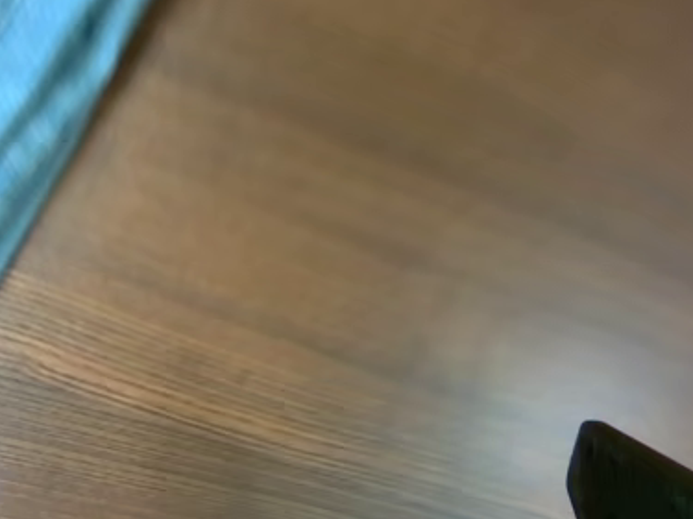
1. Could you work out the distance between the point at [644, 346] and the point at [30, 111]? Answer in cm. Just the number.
31.9
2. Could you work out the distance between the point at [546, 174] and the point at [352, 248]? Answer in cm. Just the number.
11.1
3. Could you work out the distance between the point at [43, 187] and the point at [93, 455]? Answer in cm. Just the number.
11.1
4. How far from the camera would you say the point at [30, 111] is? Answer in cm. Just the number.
19.9
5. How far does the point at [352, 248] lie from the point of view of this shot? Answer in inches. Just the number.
10.9
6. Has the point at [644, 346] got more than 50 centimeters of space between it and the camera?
no
